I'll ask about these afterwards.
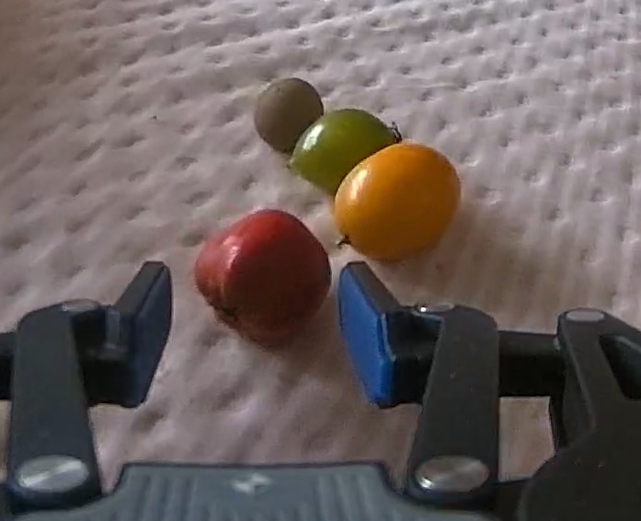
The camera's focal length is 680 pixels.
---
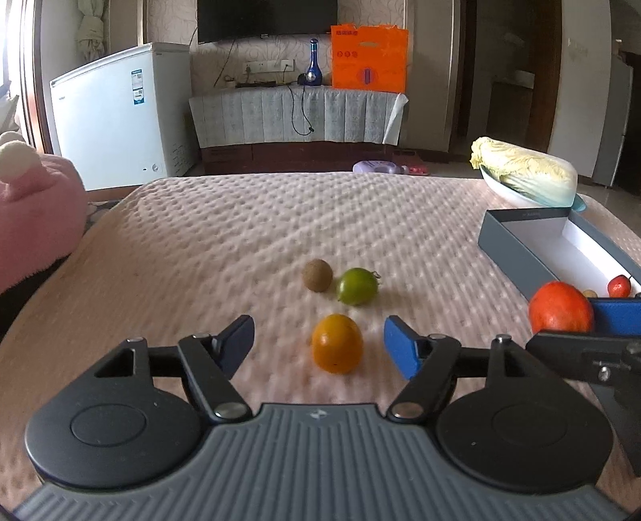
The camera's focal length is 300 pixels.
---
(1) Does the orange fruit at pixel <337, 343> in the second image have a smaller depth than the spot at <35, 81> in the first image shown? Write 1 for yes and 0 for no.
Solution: 1
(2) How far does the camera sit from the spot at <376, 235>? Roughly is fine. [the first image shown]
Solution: 20 cm
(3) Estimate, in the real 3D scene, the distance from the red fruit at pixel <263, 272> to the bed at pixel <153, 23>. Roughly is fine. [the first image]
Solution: 18 cm
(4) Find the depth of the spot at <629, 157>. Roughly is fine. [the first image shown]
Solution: 24 cm
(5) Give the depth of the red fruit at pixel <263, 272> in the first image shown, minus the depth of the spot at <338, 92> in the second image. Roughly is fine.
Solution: -127 cm
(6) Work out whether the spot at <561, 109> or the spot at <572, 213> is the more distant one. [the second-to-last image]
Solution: The spot at <561, 109>
